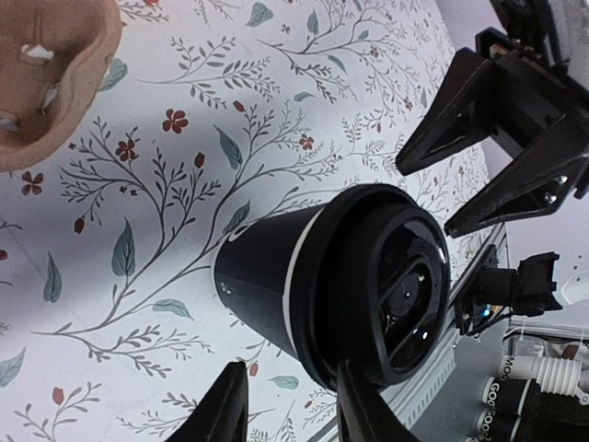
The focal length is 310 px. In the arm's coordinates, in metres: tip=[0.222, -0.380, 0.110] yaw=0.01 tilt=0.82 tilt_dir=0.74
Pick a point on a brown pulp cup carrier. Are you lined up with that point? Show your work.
Brown pulp cup carrier: at (58, 43)
Going straight down, the gripper lands at: (183, 311)
Error right in the image ≈ -0.090 m
Error up in the image ≈ 0.149 m
Image right, in the arm's axes = (cos(yaw), sin(yaw)) = (cos(0.01), sin(0.01)) = (1.000, 0.010)
Image up, in the arm's axes = (-sin(yaw), cos(yaw)) = (-0.010, 1.000)
Move = error right · image right + error up · image up = -0.090 · (1.000, 0.010) + 0.149 · (-0.010, 1.000) = (-0.091, 0.148) m
New position = tip + move = (0.222, -0.380) + (-0.091, 0.148) = (0.131, -0.232) m
Length of the move = √((-0.091)² + 0.148²) = 0.174 m
Lined up (within 0.02 m)? 0.174 ≥ 0.02, so no
